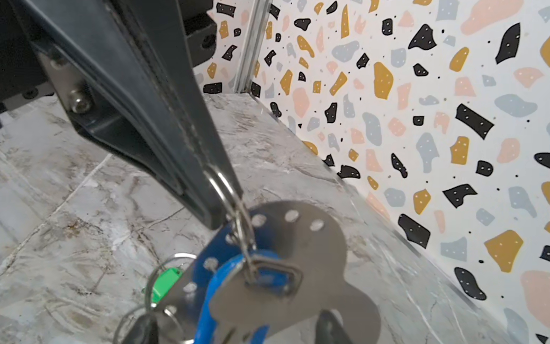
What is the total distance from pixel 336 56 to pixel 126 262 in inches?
20.62

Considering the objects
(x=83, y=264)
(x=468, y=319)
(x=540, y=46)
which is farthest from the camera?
(x=468, y=319)

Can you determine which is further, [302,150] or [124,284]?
[302,150]

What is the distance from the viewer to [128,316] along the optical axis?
1.193 feet

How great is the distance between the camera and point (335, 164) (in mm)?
750

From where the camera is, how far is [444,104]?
1.869 feet

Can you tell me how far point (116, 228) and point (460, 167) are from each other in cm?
49.6

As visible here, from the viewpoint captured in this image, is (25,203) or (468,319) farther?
(468,319)

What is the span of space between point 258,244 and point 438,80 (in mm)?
560

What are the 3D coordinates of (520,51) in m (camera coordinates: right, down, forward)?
(0.316, -0.150, 0.488)

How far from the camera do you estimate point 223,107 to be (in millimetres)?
791

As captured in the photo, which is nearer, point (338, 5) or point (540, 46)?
point (540, 46)

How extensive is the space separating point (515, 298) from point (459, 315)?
0.085 meters

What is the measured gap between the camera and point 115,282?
1.262 feet

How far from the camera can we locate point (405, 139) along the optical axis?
62.6 cm

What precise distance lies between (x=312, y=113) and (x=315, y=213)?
0.697 metres

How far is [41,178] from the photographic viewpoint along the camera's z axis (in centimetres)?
45.9

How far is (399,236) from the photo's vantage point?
0.645 metres

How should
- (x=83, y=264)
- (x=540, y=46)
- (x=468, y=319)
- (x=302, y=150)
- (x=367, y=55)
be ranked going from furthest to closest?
(x=302, y=150) → (x=367, y=55) → (x=468, y=319) → (x=540, y=46) → (x=83, y=264)

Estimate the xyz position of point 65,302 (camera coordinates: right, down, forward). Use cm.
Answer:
(-21.0, 12.1, 35.1)

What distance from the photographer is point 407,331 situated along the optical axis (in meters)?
0.472

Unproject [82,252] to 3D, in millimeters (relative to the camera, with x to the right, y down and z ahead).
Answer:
(-221, 85, 399)

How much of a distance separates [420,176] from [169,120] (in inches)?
23.21
